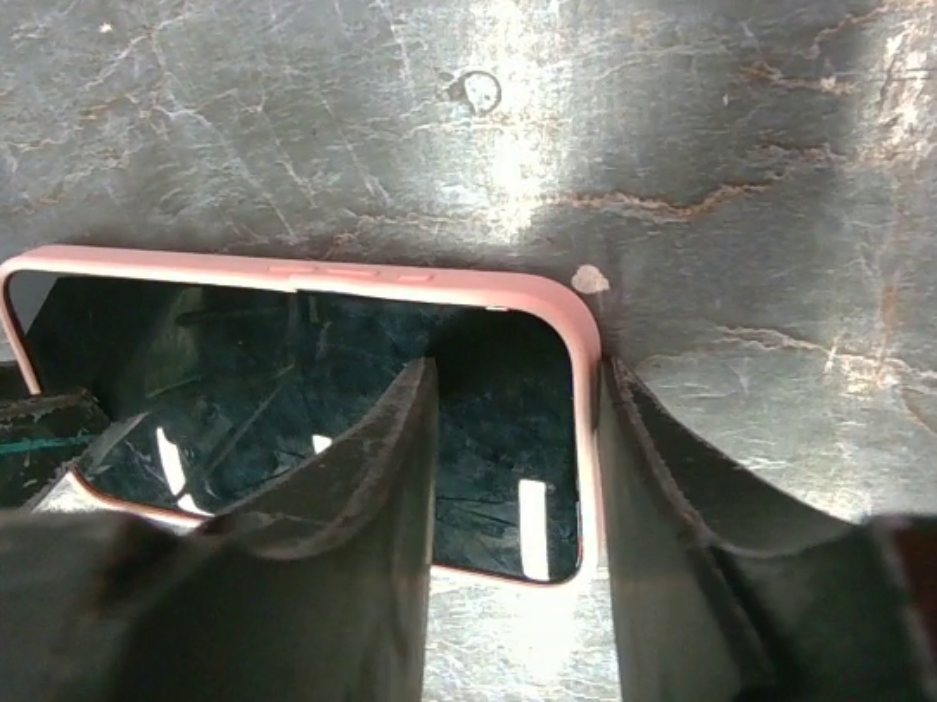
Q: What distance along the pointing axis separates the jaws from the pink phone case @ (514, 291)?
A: Measured along the approach axis, the fingertips are short of the pink phone case @ (514, 291) by 0.4 in.
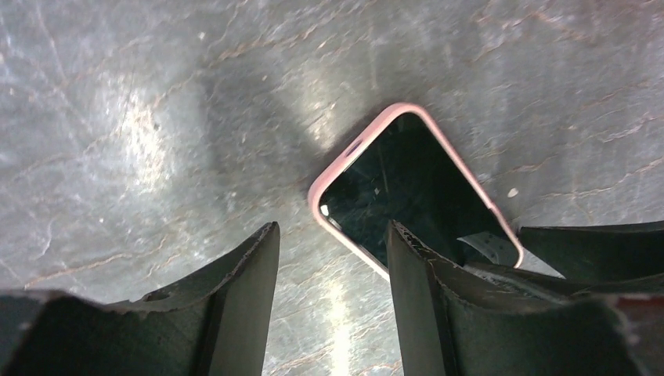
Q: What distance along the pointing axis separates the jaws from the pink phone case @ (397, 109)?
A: Measured along the approach axis, the fingertips are short of the pink phone case @ (397, 109) by 2.3 in.
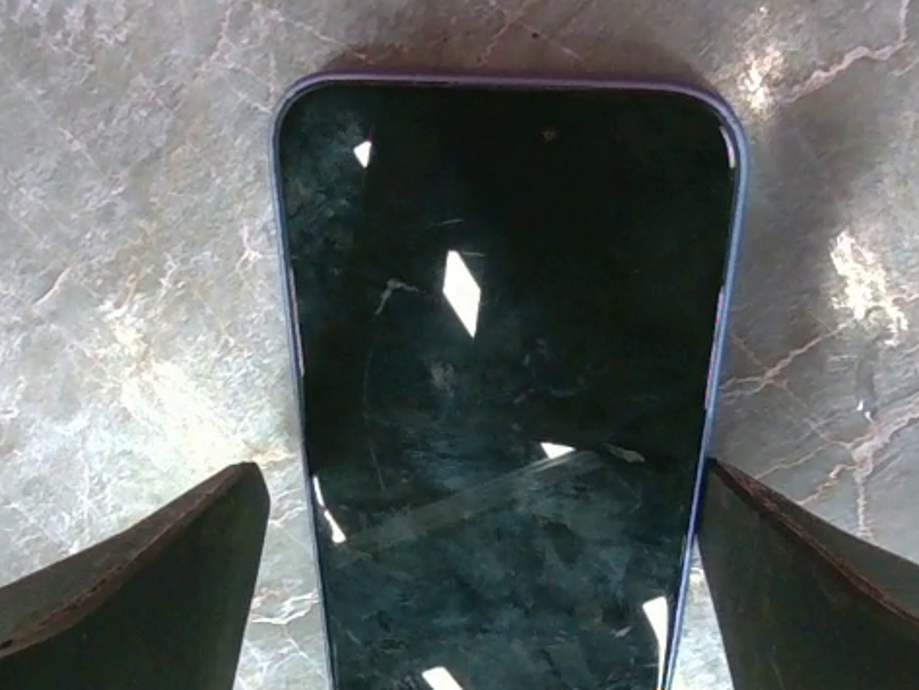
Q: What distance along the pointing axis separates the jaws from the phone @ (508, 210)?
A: Measured along the approach axis, the fingertips are short of the phone @ (508, 210) by 0.9 in.
